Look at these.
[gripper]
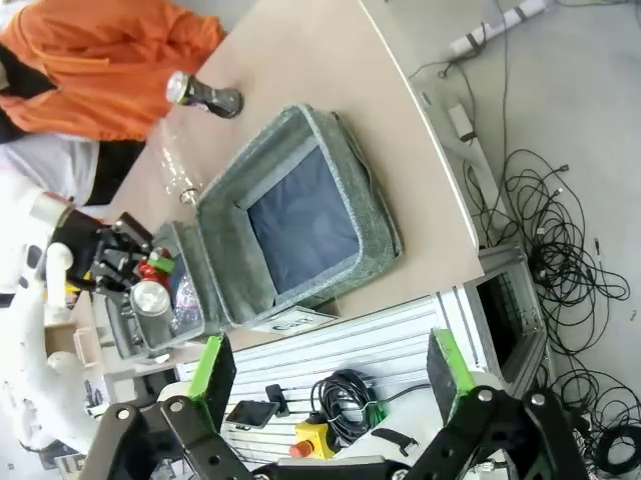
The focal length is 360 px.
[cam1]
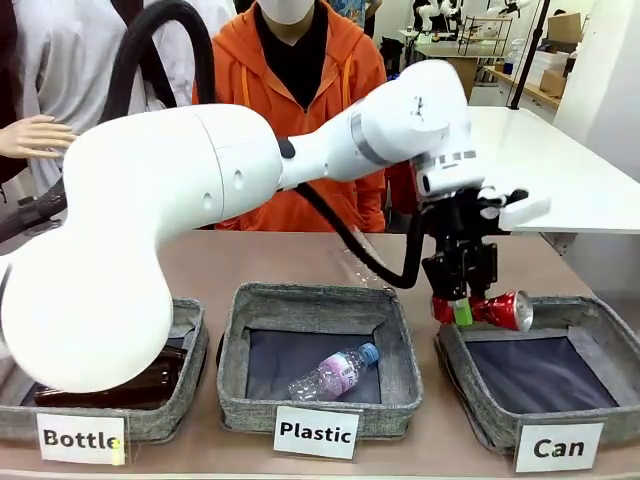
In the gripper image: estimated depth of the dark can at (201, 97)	553mm
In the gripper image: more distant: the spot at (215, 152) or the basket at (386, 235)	the spot at (215, 152)
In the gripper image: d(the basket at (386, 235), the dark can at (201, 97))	383mm
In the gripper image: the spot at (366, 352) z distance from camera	608mm
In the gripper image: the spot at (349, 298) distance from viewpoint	503mm
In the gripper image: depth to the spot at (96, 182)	1160mm
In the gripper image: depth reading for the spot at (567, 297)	1076mm
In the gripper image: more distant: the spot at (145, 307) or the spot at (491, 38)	the spot at (491, 38)
